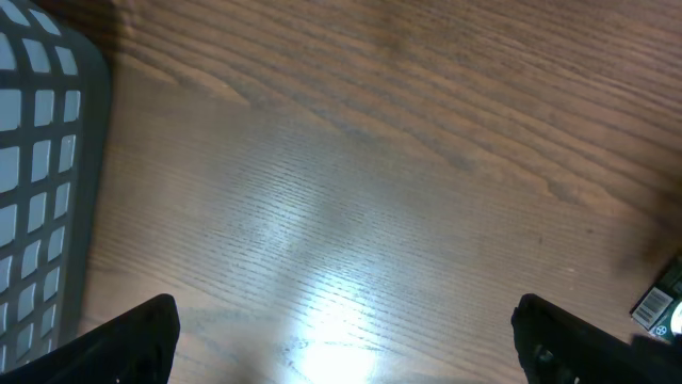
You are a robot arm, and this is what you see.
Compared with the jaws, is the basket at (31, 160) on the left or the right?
left

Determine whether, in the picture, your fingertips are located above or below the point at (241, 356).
above

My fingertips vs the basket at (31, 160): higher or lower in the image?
lower

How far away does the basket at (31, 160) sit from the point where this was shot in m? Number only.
0.207

